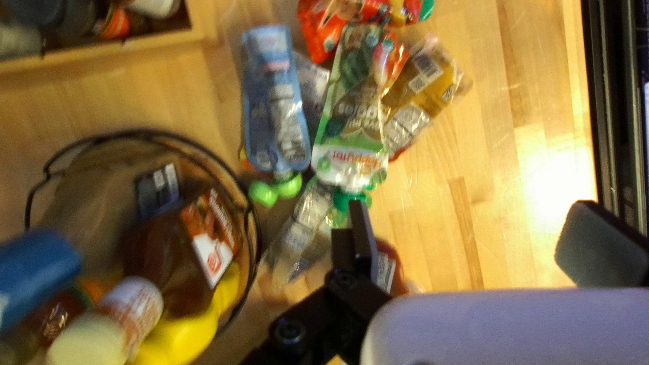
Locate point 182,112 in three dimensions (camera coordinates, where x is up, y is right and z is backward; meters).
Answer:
(0.081, -0.147, -0.374)

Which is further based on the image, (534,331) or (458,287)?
(458,287)

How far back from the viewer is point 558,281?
39.5 cm

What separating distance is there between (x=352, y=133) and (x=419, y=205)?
0.123 metres

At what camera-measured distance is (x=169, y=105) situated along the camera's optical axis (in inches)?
14.69

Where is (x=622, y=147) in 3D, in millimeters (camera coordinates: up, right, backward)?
(41, 293, -346)

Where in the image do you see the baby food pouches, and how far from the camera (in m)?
[277, 101], 0.318 m

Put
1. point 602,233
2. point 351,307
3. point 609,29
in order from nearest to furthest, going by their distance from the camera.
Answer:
point 351,307 → point 602,233 → point 609,29

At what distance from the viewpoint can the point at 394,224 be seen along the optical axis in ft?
1.282

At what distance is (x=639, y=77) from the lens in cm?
32.3

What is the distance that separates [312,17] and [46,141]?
32.5cm

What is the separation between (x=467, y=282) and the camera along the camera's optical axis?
0.402m

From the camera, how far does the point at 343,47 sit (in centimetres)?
31.5

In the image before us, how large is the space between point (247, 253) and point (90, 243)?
0.555 ft

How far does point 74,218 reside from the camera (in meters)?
0.227

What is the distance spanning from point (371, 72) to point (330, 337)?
25.0 centimetres

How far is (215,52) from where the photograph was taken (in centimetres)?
35.6
